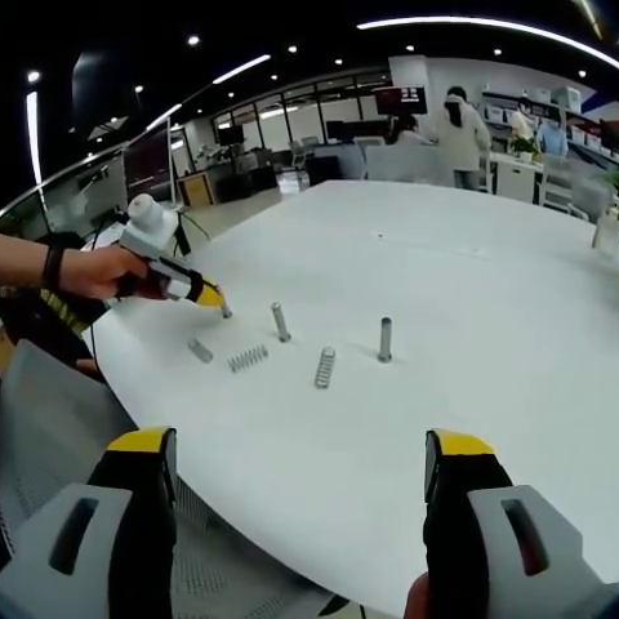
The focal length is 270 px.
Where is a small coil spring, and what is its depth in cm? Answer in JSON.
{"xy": [257, 353], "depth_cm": 35.9}
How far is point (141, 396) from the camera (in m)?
0.330
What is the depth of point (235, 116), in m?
4.917
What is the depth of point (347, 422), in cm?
25.6
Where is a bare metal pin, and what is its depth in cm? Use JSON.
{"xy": [277, 306], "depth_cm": 33.7}
